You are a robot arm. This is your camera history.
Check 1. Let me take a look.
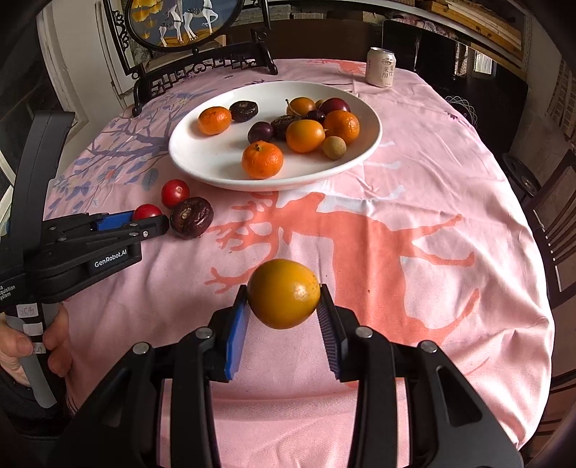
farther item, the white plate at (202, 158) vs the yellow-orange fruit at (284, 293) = the white plate
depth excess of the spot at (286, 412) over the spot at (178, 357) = 0.033 meters
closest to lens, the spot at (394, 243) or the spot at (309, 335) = the spot at (309, 335)
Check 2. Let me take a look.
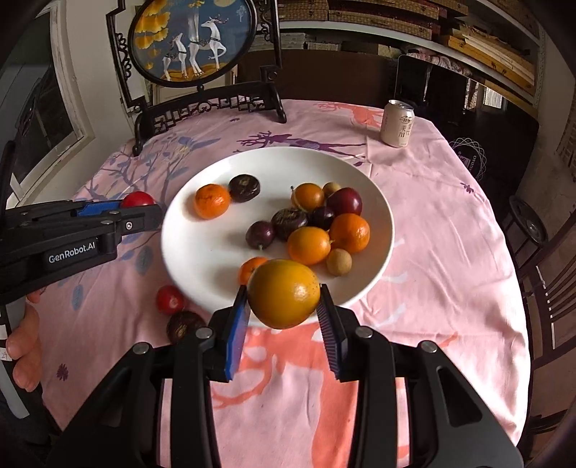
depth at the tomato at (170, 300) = 0.178 meters
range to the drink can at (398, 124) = 0.347 meters
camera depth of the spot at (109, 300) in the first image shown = 0.153 meters
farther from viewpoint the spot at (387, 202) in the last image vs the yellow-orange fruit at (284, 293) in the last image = the spot at (387, 202) in the last image
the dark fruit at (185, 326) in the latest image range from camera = 0.168 meters
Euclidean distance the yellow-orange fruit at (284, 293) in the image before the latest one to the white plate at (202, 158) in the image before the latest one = 0.204 meters
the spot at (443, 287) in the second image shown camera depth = 0.189 meters
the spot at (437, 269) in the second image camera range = 0.204 meters
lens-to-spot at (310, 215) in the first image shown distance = 0.188 meters
